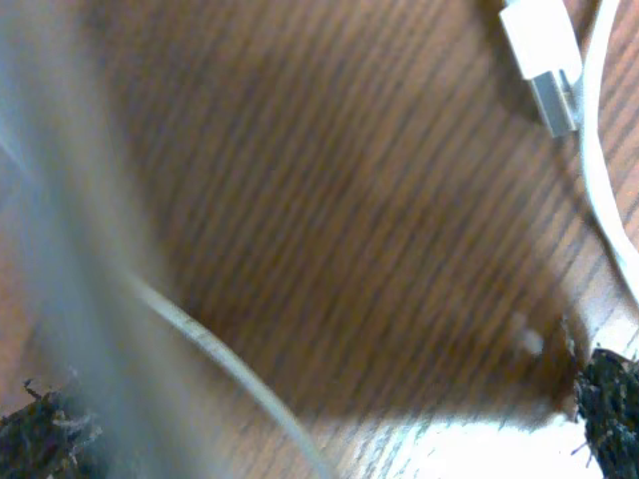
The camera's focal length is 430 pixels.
1. Work out how far point (x=481, y=210) is from the camera's viewpoint. Answer in meters.
That's 0.092 meters.
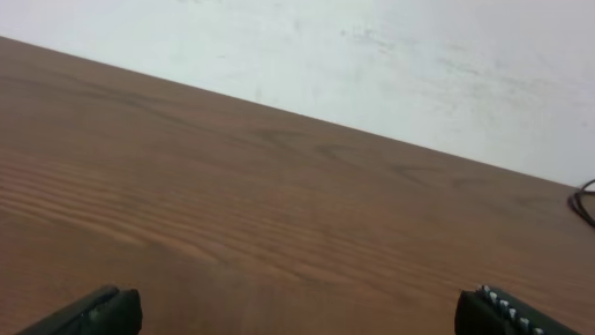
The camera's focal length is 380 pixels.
2. Work out how far point (x=594, y=309) is from the camera's viewpoint. Answer in meters.
That's 0.384 meters.
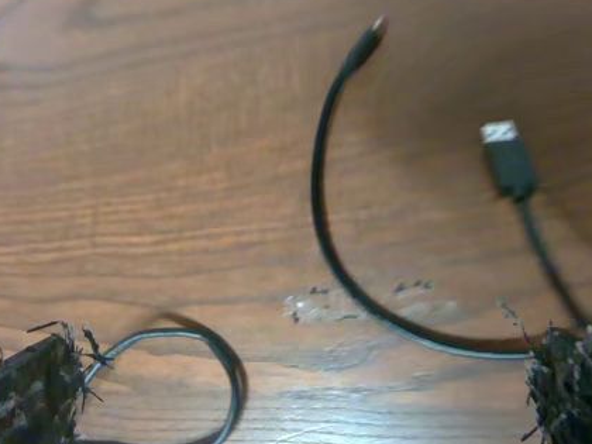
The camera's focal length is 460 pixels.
3. Work out how far point (x=564, y=178) is from the camera's viewpoint. Answer in meters.
That's 0.195 meters.
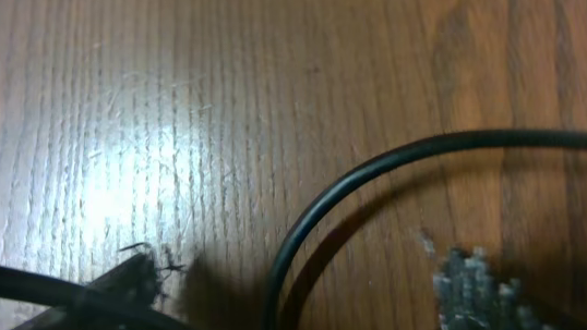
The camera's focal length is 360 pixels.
4. Work out how far point (x=522, y=41) is from the camera's viewpoint. Answer in meters.
That's 0.107 meters.
